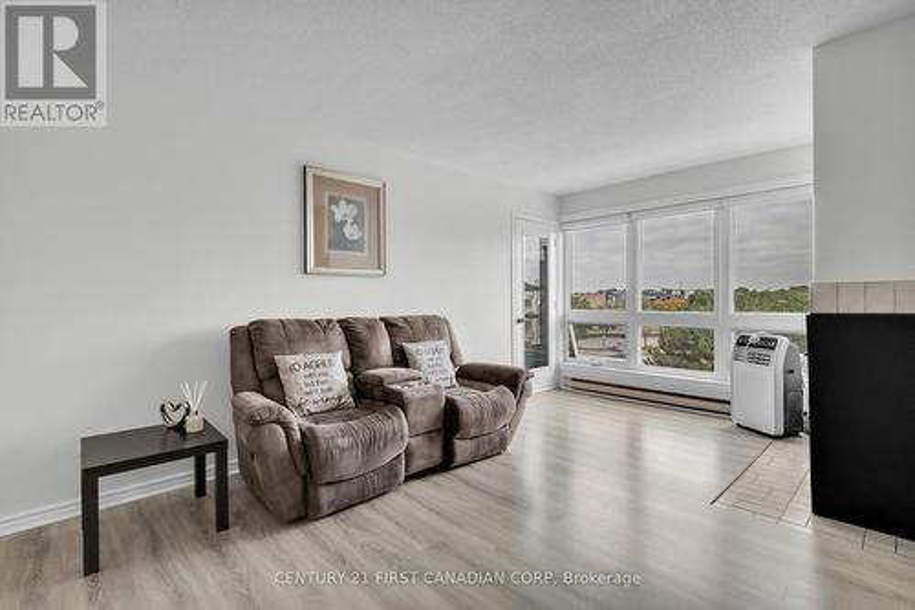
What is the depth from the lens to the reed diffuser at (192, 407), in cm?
248.2
